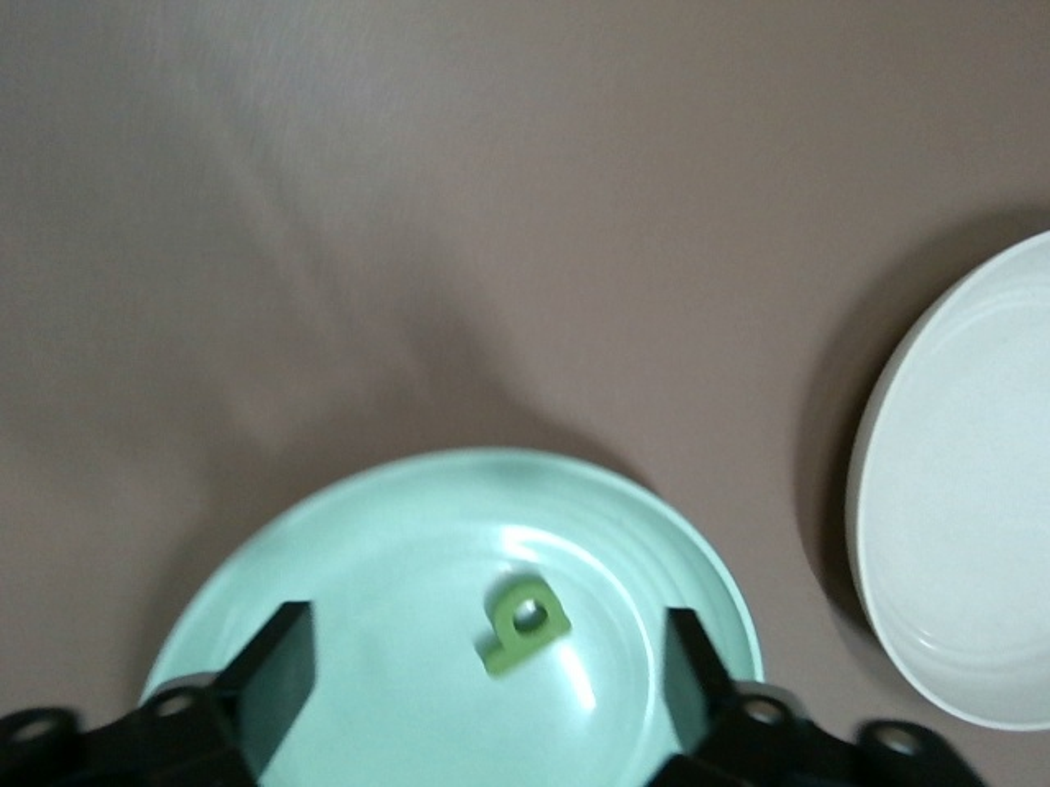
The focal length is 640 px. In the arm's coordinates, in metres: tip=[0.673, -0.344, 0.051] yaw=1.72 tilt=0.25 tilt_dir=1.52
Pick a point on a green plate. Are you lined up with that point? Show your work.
Green plate: pixel (489, 589)
Going straight down, the gripper lands at: (462, 567)
Gap right in the picture: about 0.009 m
Gap up in the picture: about -0.008 m
Picture right, in the arm's axes = (cos(yaw), sin(yaw)) = (cos(1.72), sin(1.72)) = (-0.149, 0.989)
Picture up, in the arm's axes = (-sin(yaw), cos(yaw)) = (-0.989, -0.149)
Move = gap right * picture right + gap up * picture up = 0.009 * (-0.149, 0.989) + (-0.008) * (-0.989, -0.149) = (0.007, 0.010) m
Target = tip + move = (0.673, -0.344) + (0.007, 0.010) = (0.680, -0.334) m
Distance to move = sqrt(0.007^2 + 0.010^2) = 0.012 m
Lined up (within 0.02 m)? 0.012 < 0.02, so yes
